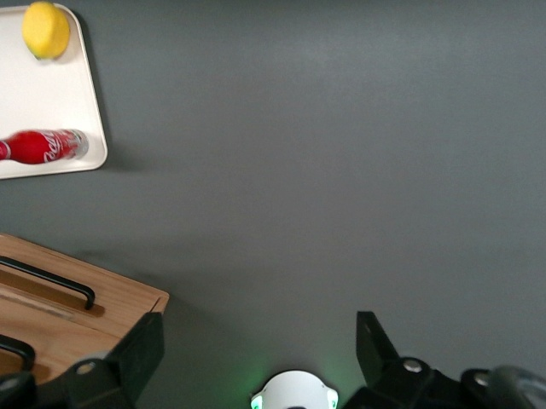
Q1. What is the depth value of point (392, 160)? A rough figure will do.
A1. 0.59 m

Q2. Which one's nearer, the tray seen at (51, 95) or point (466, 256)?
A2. The tray seen at (51, 95)

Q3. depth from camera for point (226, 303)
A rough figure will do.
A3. 0.65 m

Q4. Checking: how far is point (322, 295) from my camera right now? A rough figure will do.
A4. 0.65 m

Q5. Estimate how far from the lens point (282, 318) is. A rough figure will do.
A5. 0.66 m

